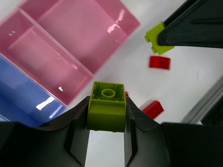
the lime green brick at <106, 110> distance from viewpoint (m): 0.12
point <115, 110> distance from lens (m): 0.12
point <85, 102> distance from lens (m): 0.12
